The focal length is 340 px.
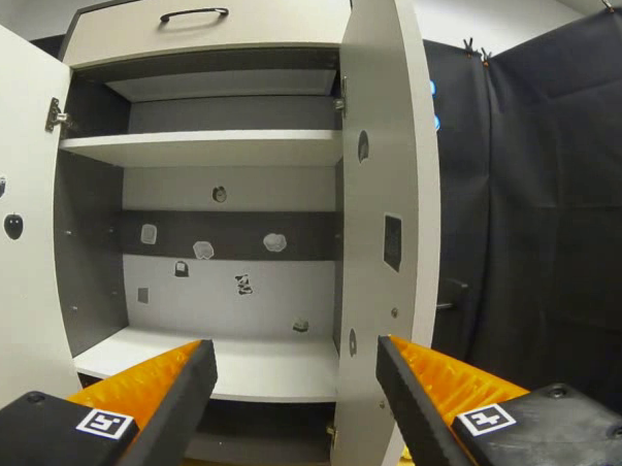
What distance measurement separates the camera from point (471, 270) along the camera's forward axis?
974 mm

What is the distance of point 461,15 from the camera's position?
1.090 metres

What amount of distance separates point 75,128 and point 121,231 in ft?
0.962

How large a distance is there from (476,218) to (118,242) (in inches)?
39.90

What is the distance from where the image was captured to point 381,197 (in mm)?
257

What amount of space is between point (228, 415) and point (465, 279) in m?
0.803

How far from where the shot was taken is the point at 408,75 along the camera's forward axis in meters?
0.175

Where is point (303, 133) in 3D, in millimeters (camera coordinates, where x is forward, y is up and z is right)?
(432, 153, -9)

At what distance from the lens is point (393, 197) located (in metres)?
0.227

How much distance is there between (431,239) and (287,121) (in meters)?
0.580

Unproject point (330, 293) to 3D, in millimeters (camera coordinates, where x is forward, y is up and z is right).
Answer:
(725, -153, 44)

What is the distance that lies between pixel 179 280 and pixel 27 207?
398mm

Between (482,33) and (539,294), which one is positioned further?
(482,33)

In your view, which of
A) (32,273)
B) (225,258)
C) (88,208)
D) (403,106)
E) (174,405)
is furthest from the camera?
(225,258)

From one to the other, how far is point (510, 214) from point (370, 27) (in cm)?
91.7

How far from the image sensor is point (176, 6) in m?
0.370

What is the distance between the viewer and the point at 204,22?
379mm

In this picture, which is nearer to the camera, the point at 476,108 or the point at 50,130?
the point at 50,130

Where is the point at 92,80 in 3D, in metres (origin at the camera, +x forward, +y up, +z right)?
(0.429, 0.291, -0.385)

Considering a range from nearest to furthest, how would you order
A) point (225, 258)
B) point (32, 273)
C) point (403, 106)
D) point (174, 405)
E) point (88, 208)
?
point (174, 405), point (403, 106), point (32, 273), point (88, 208), point (225, 258)

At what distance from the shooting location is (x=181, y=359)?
0.128 m

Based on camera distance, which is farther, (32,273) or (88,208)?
(88,208)

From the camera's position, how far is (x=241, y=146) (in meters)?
0.467
